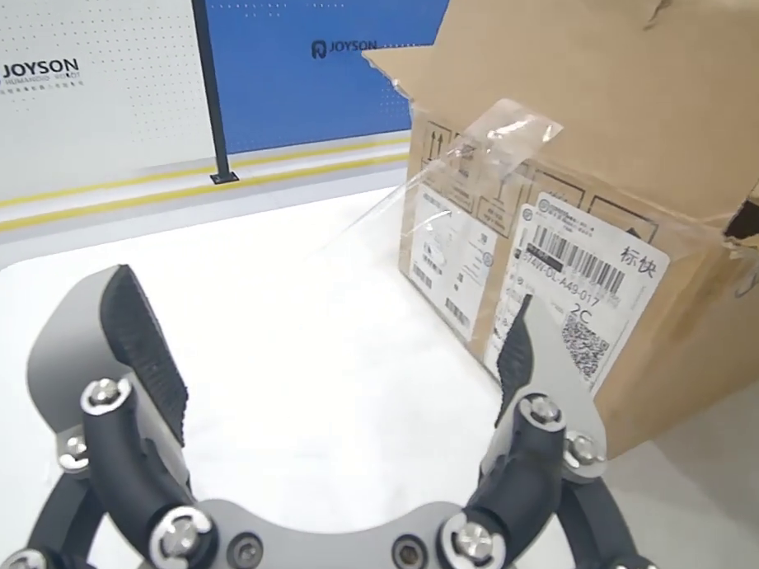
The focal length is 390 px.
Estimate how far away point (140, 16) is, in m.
1.72
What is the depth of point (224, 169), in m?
2.22
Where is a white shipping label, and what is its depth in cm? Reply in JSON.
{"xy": [596, 275], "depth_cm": 19.0}
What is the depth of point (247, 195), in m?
2.04
